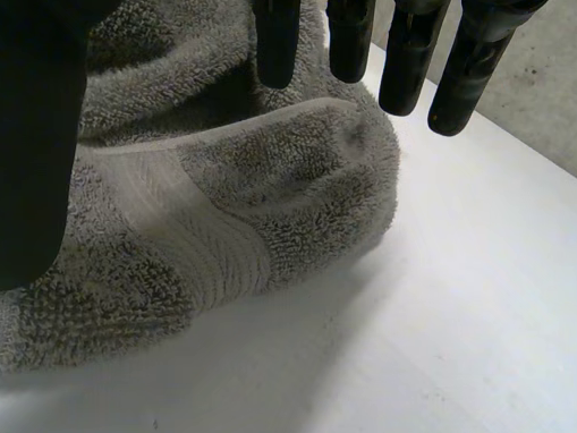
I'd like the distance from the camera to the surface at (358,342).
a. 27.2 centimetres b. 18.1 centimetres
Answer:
b.
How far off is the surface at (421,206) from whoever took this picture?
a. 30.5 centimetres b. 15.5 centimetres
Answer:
a.
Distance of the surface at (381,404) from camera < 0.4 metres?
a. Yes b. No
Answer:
a.
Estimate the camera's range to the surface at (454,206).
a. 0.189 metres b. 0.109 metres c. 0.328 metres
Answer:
c.
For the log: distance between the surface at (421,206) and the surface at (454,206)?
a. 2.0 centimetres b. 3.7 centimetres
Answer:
b.
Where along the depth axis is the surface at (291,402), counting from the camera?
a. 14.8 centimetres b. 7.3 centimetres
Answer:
a.
